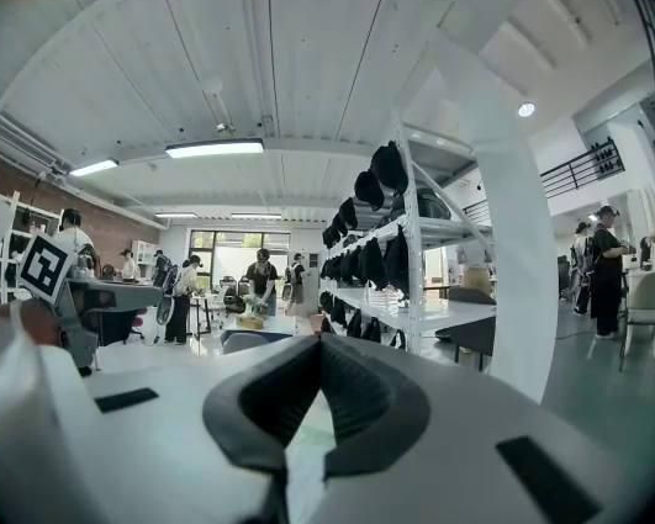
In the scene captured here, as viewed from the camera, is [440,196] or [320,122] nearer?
[440,196]

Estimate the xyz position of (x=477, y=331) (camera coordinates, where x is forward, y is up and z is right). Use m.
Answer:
(0.968, -0.449, 0.941)

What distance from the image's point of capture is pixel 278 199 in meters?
3.672

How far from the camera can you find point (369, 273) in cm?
90.3

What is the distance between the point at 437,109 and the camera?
4.134ft

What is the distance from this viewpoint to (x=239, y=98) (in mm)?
1298

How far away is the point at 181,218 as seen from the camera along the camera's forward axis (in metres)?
4.185

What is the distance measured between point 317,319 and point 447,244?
3.288 metres

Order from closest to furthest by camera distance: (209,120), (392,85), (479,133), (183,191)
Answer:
(479,133) < (392,85) < (209,120) < (183,191)

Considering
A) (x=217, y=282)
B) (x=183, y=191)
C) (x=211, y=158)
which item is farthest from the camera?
(x=217, y=282)

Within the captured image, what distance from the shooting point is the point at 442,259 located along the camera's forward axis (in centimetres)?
559.7

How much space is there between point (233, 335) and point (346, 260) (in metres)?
0.977

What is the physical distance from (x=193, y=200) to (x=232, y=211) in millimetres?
930

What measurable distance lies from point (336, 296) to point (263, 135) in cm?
206.9

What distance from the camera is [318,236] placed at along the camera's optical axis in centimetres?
487.3

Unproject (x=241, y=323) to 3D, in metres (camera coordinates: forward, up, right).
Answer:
(1.713, -0.623, -0.848)

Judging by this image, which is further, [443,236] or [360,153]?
[360,153]

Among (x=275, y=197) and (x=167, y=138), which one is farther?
(x=275, y=197)

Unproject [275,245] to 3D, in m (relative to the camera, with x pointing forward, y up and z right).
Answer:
(4.504, 0.391, -1.288)

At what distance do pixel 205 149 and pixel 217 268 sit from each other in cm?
339.7

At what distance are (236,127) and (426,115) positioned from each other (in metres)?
2.042

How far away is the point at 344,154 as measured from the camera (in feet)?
6.753

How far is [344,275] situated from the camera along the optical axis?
4.572ft
